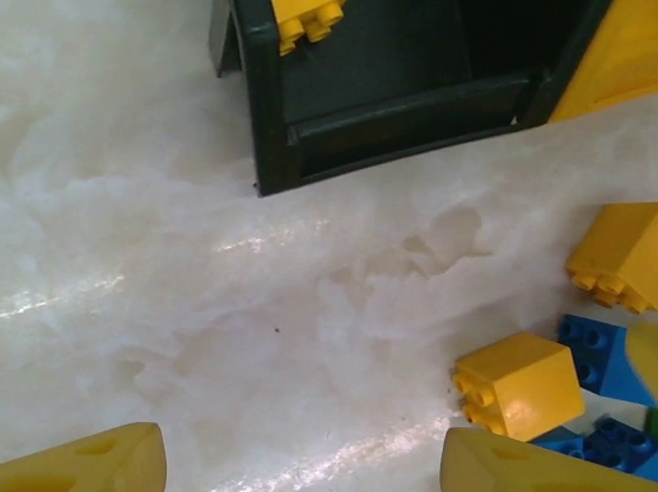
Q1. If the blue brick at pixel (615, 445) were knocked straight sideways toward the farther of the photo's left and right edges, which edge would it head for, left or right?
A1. Left.

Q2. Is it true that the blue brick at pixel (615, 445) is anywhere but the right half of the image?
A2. No.

